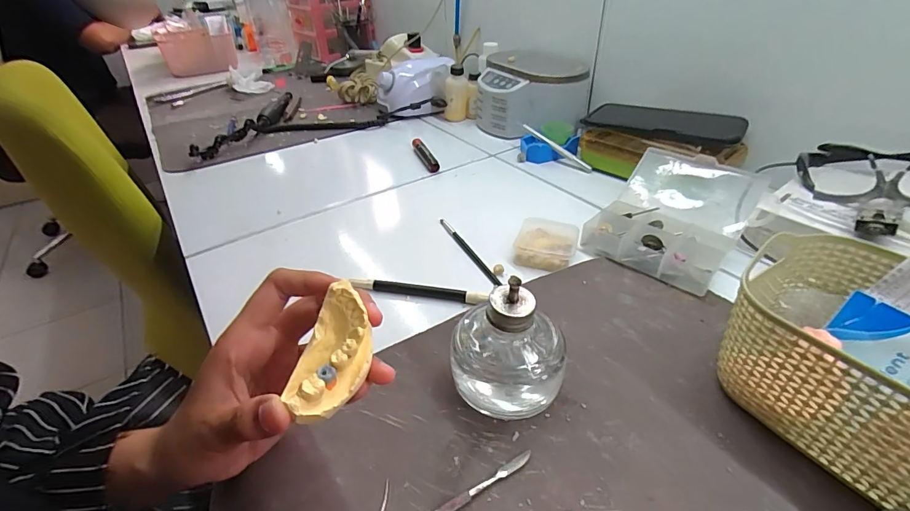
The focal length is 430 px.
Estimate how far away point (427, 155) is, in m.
0.598
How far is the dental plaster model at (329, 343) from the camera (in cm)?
20.2
